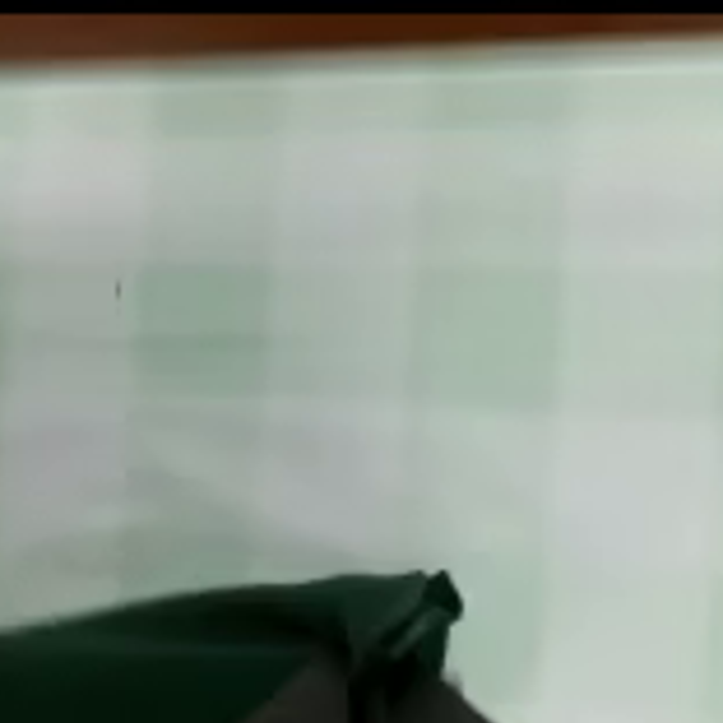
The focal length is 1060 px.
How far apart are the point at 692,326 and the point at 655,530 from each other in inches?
2.06

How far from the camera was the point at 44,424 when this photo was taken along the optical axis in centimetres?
30.6

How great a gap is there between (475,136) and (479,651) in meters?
0.136

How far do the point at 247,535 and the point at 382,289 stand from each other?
77 millimetres

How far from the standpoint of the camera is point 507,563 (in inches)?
10.77

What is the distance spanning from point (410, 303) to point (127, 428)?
88 millimetres

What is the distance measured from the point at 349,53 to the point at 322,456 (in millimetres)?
113

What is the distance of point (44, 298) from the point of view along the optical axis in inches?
12.26

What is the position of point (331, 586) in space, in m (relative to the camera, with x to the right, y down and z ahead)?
(-0.008, 0.061, 0.284)

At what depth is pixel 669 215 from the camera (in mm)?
275

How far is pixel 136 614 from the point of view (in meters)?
0.294

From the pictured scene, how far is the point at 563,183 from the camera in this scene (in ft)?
0.924

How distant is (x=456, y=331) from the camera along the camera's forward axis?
0.284 meters

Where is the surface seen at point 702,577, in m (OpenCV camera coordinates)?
(0.085, 0.054, 0.263)

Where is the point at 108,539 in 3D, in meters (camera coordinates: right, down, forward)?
(-0.072, 0.051, 0.297)

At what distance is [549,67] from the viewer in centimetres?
29.3

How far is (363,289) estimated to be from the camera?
29.1 cm

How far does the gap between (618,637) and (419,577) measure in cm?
5.4
